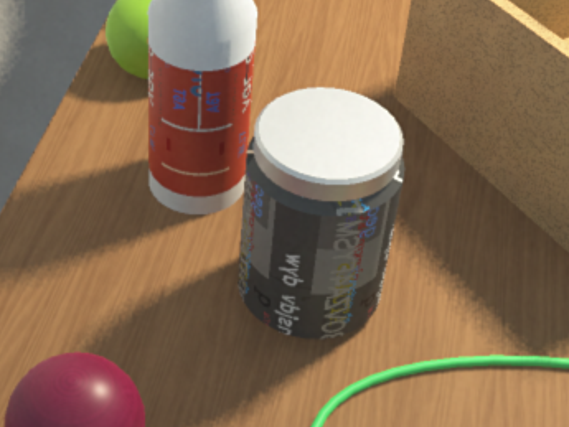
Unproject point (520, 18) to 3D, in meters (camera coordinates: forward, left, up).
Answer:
(0.654, -0.136, 0.113)

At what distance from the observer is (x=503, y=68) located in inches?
26.75

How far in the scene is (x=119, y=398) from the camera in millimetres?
518

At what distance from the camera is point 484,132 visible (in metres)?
0.718

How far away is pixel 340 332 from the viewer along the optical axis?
62.1 cm

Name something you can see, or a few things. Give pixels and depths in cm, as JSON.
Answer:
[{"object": "jar", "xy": [319, 211], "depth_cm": 55.5}]

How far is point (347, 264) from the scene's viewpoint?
582 millimetres

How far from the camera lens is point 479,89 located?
2.318 feet

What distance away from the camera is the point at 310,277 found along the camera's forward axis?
58.6 cm

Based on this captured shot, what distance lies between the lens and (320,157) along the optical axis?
0.555 m
